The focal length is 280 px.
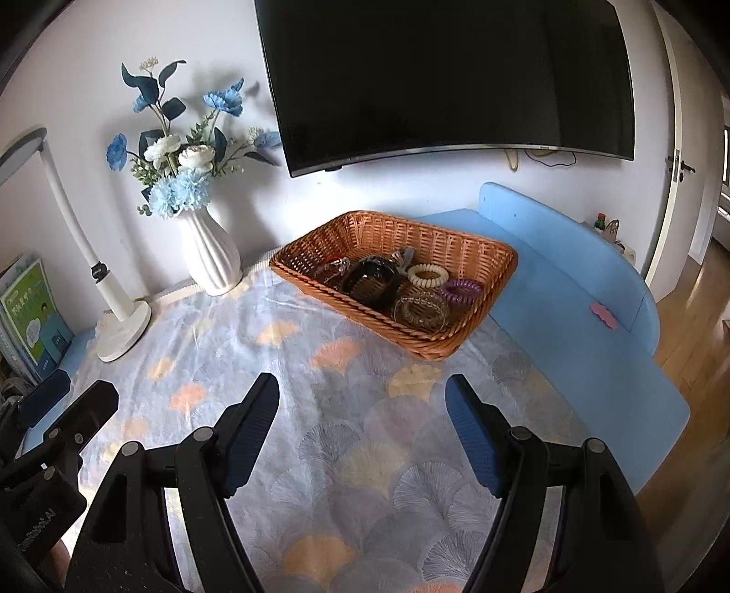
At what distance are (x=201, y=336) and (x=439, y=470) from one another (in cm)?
36.2

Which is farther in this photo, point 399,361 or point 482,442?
point 399,361

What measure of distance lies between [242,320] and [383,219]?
265 millimetres

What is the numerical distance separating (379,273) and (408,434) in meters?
0.192

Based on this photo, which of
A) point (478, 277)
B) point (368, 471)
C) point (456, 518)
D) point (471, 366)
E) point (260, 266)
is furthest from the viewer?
point (260, 266)

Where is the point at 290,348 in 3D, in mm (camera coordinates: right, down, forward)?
(-87, 54, 327)

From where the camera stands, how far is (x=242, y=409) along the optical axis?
3.36 inches

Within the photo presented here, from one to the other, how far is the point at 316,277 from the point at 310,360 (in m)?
0.146

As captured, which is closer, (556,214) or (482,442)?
(482,442)

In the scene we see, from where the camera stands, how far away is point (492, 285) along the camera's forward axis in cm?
25.5

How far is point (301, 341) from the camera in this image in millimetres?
333

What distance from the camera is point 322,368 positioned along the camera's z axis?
0.296 meters

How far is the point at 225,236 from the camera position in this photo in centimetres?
41.7

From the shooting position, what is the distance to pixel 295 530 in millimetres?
165

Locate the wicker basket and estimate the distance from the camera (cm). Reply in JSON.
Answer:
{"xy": [474, 255], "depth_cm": 33.8}

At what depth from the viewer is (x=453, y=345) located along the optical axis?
21.4 centimetres

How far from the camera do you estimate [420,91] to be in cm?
32.4

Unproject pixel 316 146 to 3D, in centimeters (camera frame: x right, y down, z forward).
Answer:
(-6.6, -22.2, 35.0)
